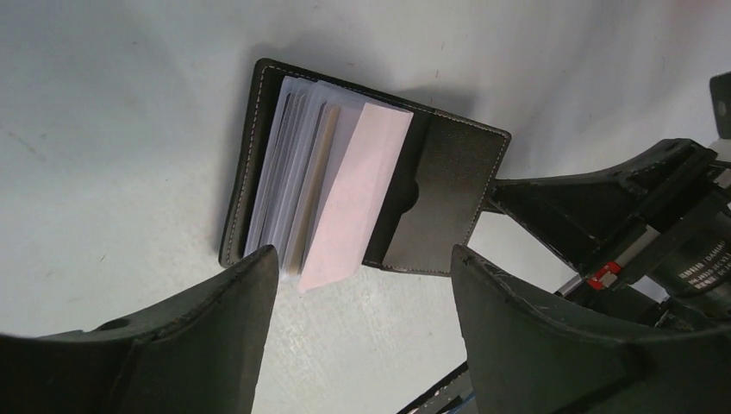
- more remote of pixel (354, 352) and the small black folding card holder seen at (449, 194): Pixel (354, 352)
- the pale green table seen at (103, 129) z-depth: 0.142 metres
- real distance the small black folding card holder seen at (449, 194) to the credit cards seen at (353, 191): 0.077 metres
